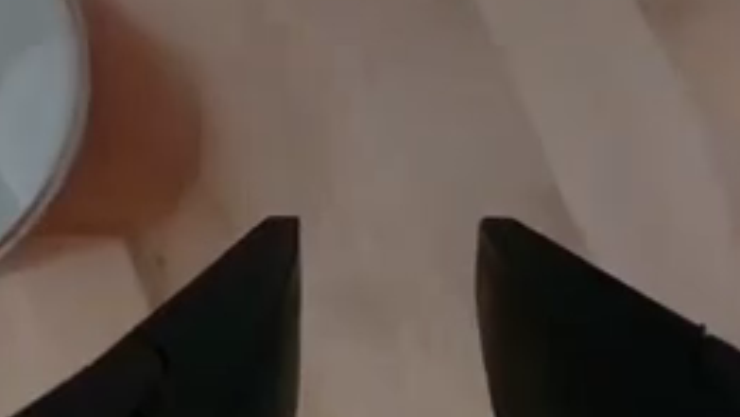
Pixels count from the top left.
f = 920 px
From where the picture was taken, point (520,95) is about 29cm away.
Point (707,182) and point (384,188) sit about 10cm from each other.
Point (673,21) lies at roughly 29cm from the camera.
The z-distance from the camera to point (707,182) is 28cm.
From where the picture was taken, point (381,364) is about 29cm away.
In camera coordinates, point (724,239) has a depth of 28cm.
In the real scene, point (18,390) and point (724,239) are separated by 23cm, point to point.
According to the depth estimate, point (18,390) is 31cm from the camera.
